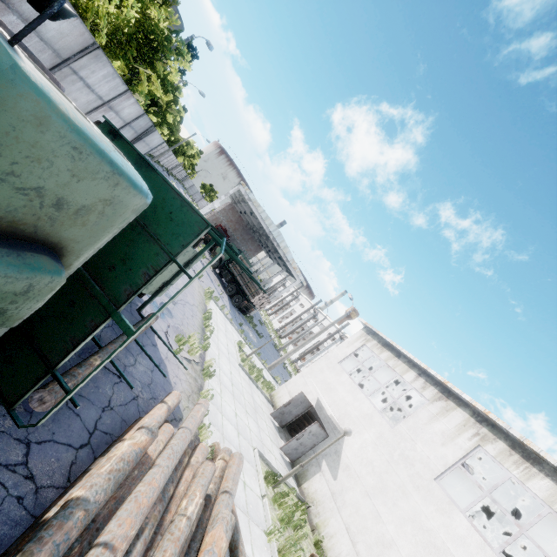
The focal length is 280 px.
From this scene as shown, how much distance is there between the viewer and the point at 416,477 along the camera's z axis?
33.8ft

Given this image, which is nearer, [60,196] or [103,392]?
[60,196]

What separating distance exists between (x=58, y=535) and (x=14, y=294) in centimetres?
225

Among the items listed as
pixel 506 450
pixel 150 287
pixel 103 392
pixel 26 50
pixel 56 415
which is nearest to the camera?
pixel 26 50

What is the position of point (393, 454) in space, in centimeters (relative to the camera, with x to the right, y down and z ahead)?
(470, 719, 1136)

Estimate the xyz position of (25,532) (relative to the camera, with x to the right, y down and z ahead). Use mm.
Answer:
(-2693, 2703, 2967)

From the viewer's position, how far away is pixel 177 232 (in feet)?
12.0

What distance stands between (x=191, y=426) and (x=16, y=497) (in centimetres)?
293

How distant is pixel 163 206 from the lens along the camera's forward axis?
3.74 m

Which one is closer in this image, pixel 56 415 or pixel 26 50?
pixel 26 50

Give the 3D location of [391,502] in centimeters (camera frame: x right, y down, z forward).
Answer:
(408, 811, 1008)

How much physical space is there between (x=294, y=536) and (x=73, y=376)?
29.9 feet

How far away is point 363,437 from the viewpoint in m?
12.6

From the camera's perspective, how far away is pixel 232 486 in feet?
18.4

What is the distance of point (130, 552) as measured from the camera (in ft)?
10.4

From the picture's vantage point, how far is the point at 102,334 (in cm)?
655

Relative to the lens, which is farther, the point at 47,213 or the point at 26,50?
the point at 26,50

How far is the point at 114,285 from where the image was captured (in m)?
3.56

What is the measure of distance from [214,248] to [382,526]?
37452 millimetres

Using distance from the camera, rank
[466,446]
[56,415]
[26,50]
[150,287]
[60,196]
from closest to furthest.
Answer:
[60,196]
[26,50]
[56,415]
[150,287]
[466,446]

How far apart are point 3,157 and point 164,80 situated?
674 inches

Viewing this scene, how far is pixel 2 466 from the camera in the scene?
3309 millimetres

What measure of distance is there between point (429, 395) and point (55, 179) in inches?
583
